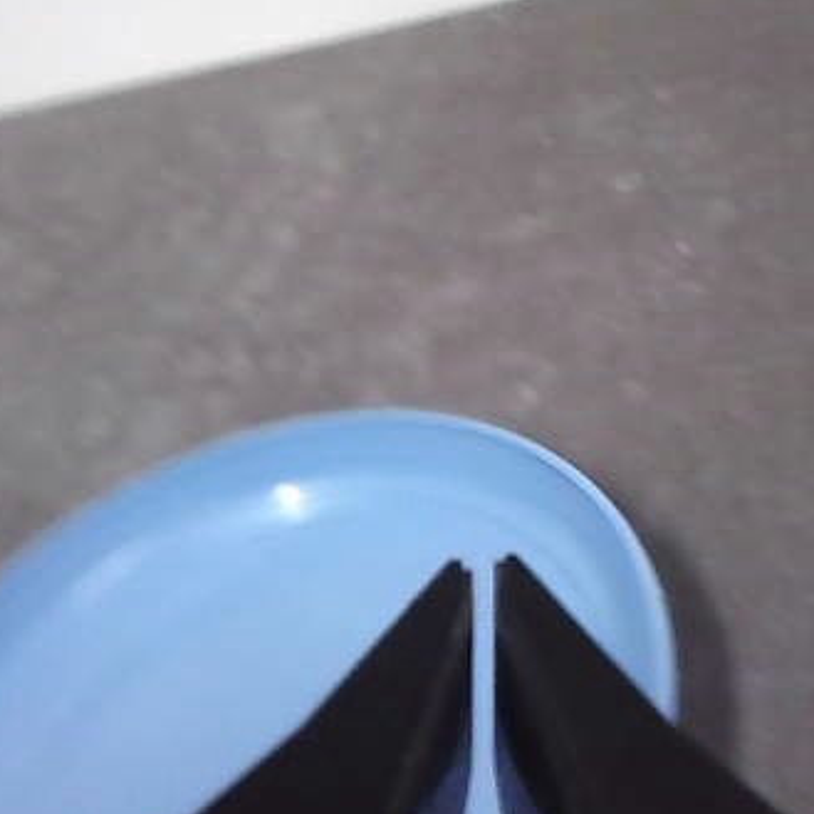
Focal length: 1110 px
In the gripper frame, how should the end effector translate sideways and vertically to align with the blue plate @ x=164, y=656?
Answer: Left by 3.4 inches, then down by 4.8 inches.
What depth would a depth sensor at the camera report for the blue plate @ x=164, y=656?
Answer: Around 12.0 inches.
